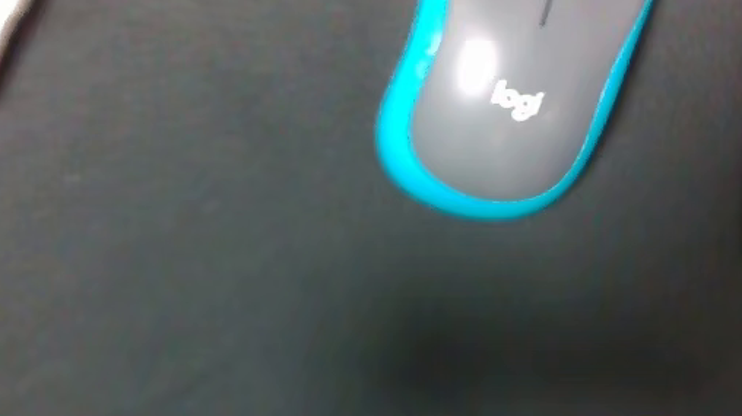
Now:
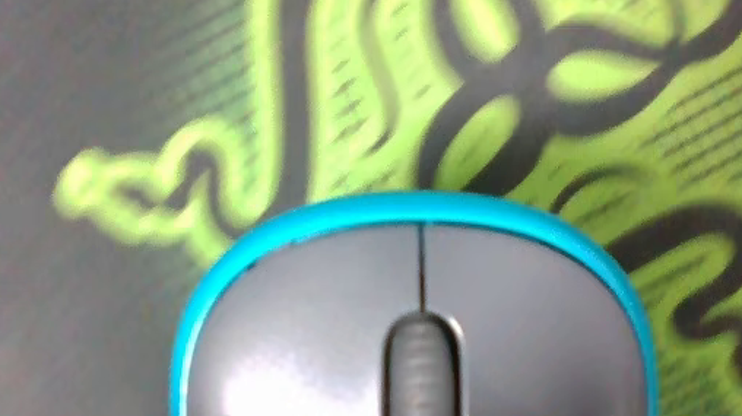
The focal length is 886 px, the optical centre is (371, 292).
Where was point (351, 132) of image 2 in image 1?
out of view
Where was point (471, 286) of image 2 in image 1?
out of view
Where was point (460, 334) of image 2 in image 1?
out of view
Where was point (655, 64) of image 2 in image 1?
out of view
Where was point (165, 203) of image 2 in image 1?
out of view
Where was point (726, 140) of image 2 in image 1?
out of view
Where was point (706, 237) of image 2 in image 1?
out of view
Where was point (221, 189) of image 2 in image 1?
out of view
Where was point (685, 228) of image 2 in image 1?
out of view
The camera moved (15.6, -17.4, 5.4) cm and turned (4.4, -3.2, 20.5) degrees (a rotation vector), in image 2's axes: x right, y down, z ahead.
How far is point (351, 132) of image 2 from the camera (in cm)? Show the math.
Same point in image 1: out of view, so can't triangulate
Estimated depth: about 17.7 cm
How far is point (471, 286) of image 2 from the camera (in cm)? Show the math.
Same point in image 1: out of view, so can't triangulate
Estimated depth: about 10.2 cm
